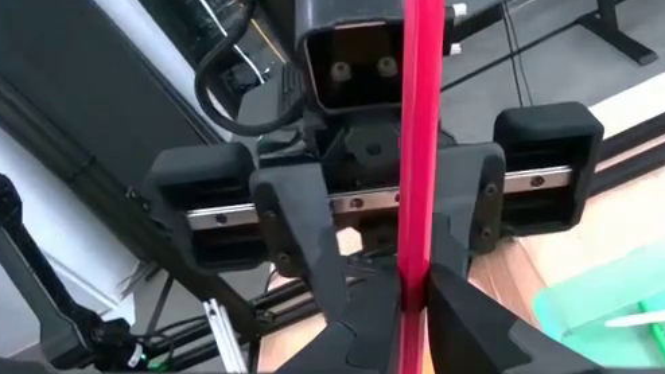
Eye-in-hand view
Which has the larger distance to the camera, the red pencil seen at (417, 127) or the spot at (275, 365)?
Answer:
The spot at (275, 365).
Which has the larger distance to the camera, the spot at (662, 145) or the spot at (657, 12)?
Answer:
The spot at (657, 12).
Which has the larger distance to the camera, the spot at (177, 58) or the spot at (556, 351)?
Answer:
The spot at (177, 58).
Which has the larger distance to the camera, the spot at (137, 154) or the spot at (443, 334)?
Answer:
The spot at (137, 154).
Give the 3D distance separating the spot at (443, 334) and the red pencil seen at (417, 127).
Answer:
About 4.2 cm.
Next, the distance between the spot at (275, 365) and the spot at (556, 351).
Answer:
About 62.1 cm.
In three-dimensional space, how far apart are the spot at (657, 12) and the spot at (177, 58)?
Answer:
About 317.7 cm.
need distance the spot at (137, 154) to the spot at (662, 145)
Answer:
About 295.8 cm.
